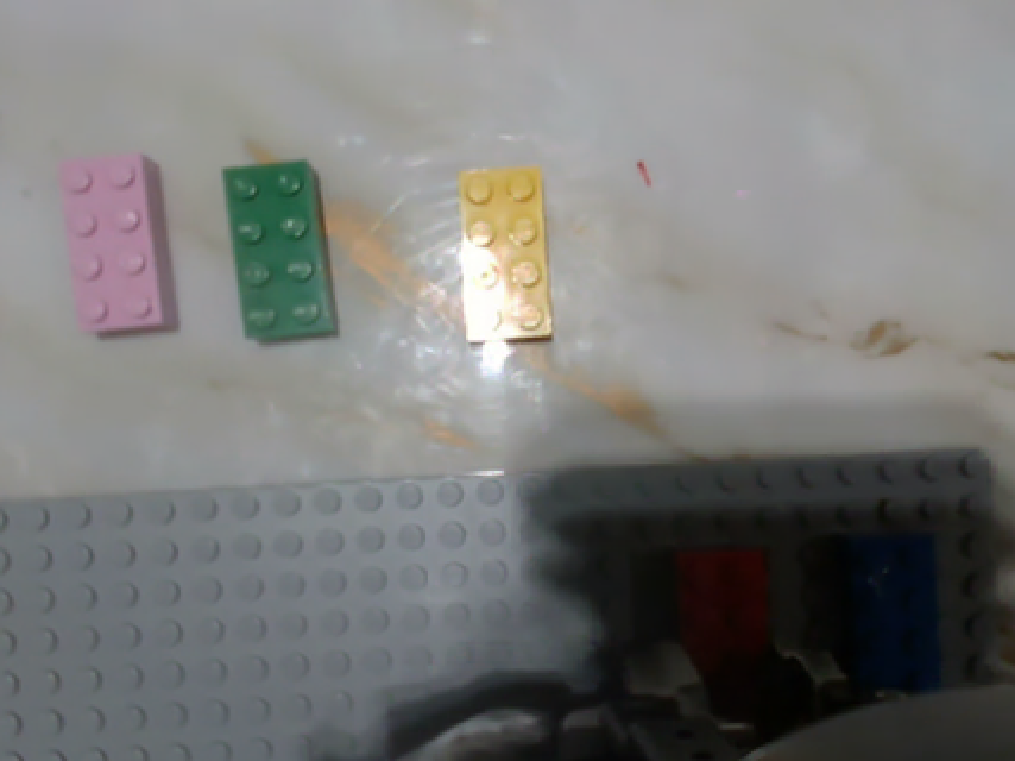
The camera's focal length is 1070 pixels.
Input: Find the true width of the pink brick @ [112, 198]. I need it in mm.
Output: The pink brick @ [112, 198]: about 17 mm.
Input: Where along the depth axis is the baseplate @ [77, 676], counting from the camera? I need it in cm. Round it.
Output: 21 cm or so.
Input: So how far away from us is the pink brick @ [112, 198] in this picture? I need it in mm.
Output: That's 203 mm.
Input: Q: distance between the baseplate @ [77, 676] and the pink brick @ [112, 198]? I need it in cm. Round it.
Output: That's roughly 9 cm.
